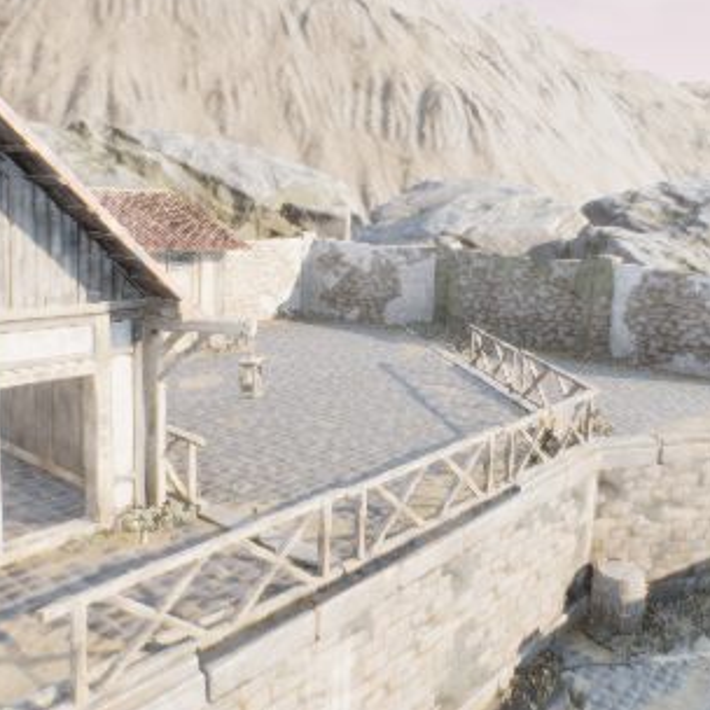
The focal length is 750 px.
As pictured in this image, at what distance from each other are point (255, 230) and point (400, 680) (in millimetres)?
22638

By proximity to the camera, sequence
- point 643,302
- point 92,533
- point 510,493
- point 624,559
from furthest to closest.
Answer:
point 643,302 > point 624,559 > point 510,493 > point 92,533

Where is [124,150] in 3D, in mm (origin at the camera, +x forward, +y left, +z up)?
(31888, 9161, 8456)

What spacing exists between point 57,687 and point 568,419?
8.95m

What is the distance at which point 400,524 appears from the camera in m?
11.0

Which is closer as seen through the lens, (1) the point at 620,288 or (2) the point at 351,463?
(2) the point at 351,463

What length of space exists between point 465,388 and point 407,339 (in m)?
6.69

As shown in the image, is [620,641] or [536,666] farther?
[620,641]

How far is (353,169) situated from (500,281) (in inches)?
1125

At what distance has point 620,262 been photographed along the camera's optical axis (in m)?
22.3

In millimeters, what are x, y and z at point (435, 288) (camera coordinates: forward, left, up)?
(27062, -3068, 2475)

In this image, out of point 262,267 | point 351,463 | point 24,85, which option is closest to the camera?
point 351,463

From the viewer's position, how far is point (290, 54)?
5993 centimetres

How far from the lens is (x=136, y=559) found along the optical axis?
10046mm

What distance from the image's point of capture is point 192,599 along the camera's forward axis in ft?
29.8

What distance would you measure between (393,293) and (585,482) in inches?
597

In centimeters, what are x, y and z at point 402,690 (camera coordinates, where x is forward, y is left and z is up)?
(1046, -73, -454)

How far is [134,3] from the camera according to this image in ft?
195

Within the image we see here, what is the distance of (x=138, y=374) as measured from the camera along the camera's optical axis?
35.5 feet

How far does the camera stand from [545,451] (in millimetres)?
14087

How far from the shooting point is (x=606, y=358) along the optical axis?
22055 mm

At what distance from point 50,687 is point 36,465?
6.47 m

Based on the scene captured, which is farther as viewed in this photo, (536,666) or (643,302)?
(643,302)
